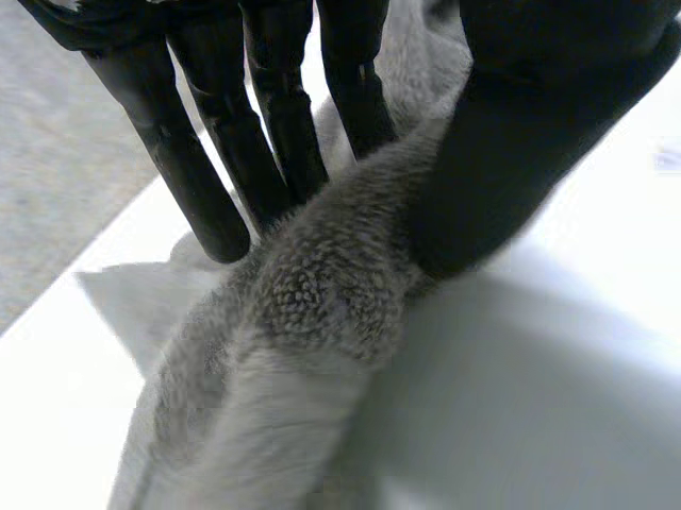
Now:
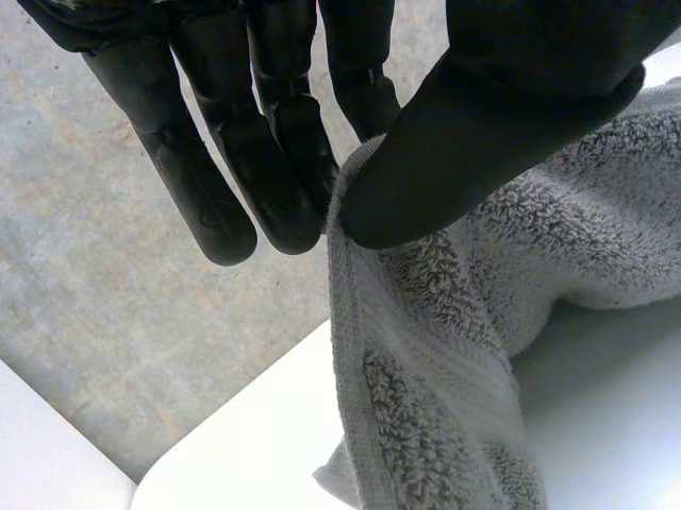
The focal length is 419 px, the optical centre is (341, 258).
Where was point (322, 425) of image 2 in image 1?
[60, 335]
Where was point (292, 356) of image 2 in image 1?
[60, 280]
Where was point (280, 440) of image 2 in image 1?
[21, 363]
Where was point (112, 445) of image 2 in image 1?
out of view
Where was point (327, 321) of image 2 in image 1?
[98, 237]
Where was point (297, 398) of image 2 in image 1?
[49, 318]
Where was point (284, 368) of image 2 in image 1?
[50, 294]
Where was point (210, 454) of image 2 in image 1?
out of view
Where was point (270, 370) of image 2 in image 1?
[38, 300]
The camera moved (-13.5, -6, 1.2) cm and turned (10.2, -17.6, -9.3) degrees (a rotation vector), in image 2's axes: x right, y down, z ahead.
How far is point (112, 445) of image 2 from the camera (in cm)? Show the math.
In image 1: out of view, so can't triangulate
Depth ≈ 62.3 cm
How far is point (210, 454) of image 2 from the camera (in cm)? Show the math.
In image 1: out of view, so can't triangulate
Depth ≈ 54.3 cm
